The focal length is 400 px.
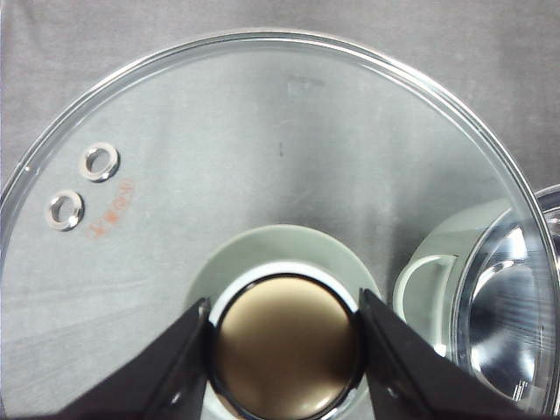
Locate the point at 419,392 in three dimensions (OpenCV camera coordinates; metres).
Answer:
(0.025, 0.035, 0.077)

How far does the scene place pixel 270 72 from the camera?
450 mm

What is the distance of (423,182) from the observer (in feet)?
1.46

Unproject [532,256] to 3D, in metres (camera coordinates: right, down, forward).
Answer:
(0.105, 0.021, 0.173)

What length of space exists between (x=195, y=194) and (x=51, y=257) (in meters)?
0.16

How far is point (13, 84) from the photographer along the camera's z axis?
44.5 cm

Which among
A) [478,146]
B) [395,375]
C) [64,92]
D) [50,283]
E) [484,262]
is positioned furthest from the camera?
[64,92]

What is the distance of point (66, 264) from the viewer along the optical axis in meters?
0.41

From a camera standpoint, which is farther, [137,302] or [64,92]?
[64,92]

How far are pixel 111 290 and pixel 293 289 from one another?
0.35 metres

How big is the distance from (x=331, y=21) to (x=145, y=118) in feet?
0.81

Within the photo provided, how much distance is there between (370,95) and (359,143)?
0.193 feet

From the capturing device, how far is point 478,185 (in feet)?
1.42

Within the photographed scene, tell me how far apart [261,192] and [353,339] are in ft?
1.09

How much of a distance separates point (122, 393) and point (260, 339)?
38mm

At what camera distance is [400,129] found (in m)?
0.46

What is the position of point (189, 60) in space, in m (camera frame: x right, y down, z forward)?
(-0.043, -0.063, 0.168)

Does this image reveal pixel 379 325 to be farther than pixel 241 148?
No

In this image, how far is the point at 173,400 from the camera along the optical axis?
88 mm

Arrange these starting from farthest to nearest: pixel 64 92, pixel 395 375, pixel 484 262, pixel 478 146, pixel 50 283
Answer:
1. pixel 64 92
2. pixel 50 283
3. pixel 484 262
4. pixel 478 146
5. pixel 395 375

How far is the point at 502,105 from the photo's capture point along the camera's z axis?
1.516 ft

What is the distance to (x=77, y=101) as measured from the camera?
0.16m
